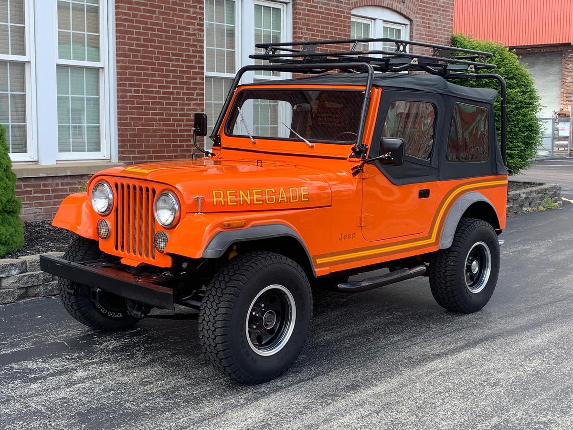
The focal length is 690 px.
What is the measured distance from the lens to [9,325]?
560 centimetres

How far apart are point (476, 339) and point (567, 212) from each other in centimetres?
791

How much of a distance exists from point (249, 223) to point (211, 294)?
1.63 ft

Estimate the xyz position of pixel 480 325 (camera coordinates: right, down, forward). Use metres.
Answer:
(1.62, 0.93, 5.82)

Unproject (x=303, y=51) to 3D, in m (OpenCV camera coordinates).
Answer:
(0.15, -1.45, 6.17)

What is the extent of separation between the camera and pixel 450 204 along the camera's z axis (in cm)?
594

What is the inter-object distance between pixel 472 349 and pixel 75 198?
10.4 feet

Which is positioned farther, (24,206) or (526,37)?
(526,37)

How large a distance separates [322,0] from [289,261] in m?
8.04

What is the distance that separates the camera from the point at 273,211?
455 cm

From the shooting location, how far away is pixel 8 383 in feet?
14.5

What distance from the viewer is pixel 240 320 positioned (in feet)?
13.9

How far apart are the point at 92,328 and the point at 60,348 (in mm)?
396

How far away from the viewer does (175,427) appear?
3811mm

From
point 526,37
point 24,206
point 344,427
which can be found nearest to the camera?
point 344,427

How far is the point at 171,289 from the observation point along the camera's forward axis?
4.28m

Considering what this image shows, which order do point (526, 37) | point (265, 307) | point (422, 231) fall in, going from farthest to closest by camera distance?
point (526, 37), point (422, 231), point (265, 307)

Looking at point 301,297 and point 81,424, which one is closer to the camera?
point 81,424

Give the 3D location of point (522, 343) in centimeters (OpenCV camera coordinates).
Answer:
(180, 98, 530)

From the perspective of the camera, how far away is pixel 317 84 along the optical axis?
565 centimetres

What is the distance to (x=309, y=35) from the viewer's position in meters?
11.4

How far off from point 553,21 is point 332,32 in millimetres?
21494
